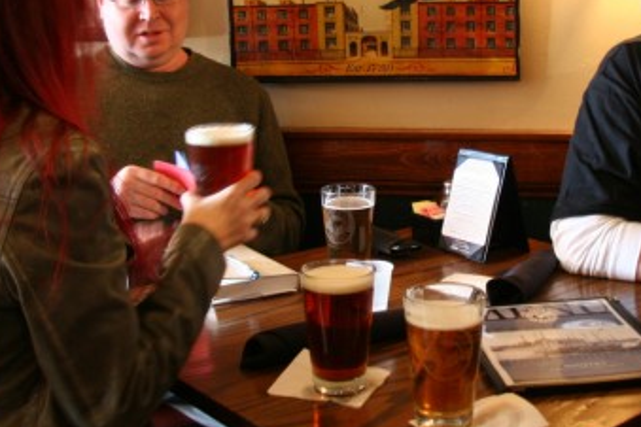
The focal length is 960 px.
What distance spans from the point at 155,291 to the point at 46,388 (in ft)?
0.55

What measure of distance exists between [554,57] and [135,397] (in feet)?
5.68

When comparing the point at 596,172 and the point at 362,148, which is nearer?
the point at 596,172

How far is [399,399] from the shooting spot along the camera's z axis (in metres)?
1.29

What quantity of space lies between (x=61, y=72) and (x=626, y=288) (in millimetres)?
1063

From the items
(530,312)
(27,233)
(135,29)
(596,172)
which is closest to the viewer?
(27,233)

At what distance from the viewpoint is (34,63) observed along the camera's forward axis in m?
1.16

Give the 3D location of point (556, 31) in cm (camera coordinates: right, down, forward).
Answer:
(63, -49, 251)

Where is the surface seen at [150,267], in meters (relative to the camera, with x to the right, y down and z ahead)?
(-0.30, 0.09, 1.76)

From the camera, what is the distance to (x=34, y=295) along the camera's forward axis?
1100 millimetres

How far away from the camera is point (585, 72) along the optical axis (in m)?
2.52

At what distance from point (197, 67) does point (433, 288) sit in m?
1.50

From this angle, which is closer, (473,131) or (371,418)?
(371,418)

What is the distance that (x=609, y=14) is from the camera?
8.09ft

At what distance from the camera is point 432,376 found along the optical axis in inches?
46.4

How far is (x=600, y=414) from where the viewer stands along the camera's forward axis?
1218 mm

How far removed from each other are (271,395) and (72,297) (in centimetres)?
34

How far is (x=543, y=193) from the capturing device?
2.57 meters

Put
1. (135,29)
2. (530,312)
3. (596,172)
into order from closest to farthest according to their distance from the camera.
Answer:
(530,312)
(596,172)
(135,29)

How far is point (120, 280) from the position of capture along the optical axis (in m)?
1.16

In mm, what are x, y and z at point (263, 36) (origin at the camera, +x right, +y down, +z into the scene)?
(-158, -494, 2679)

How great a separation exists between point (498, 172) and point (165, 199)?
692mm

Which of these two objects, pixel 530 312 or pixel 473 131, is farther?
pixel 473 131
